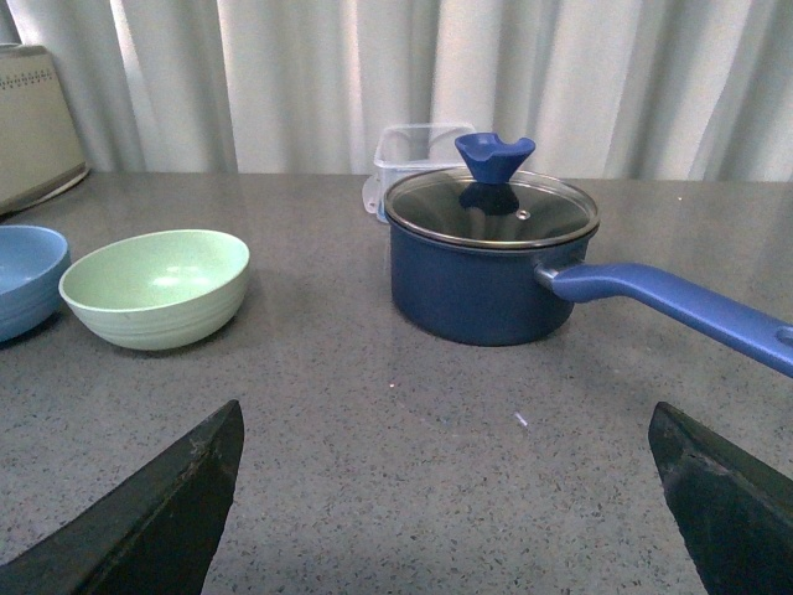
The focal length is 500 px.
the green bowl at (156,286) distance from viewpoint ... 0.433m
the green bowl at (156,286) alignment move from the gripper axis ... left by 0.221m, then down by 0.135m
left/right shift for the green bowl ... left by 0.221m
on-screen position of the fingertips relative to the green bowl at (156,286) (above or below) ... below
